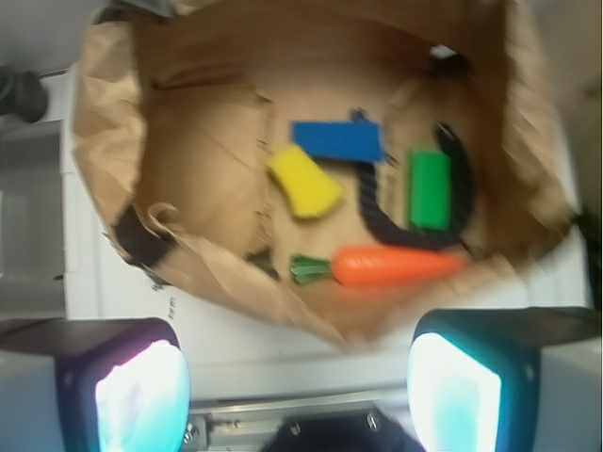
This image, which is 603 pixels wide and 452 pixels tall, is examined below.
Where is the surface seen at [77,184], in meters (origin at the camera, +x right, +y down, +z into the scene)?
(-0.177, -0.039, 0.254)

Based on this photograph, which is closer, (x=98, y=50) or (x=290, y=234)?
(x=98, y=50)

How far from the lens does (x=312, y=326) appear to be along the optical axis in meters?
0.12

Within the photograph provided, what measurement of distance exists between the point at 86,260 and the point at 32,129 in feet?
0.47

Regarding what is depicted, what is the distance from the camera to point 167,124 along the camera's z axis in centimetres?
25.6

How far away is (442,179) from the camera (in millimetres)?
245

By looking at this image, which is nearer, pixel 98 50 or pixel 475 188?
pixel 98 50

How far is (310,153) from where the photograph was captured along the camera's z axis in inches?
9.32

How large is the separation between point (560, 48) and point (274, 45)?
0.22 metres

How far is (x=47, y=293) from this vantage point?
1.009 feet

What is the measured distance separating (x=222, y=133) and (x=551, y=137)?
0.22 m

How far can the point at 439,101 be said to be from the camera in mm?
257

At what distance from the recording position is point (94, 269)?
24.9 cm

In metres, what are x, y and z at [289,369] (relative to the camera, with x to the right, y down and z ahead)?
(0.003, 0.110, 0.244)

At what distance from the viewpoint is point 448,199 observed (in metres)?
0.24

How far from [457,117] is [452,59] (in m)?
0.05

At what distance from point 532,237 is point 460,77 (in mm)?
158

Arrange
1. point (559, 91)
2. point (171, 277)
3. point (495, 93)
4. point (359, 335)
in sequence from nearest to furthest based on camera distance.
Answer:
point (359, 335) → point (171, 277) → point (495, 93) → point (559, 91)

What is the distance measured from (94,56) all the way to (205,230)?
0.461 feet

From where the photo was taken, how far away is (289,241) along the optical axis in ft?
0.82

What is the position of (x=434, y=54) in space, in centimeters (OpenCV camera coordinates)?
(12.4, -14.8, 24.9)

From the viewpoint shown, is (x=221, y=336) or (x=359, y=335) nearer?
(x=359, y=335)

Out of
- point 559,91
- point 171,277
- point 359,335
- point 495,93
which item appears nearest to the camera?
point 359,335
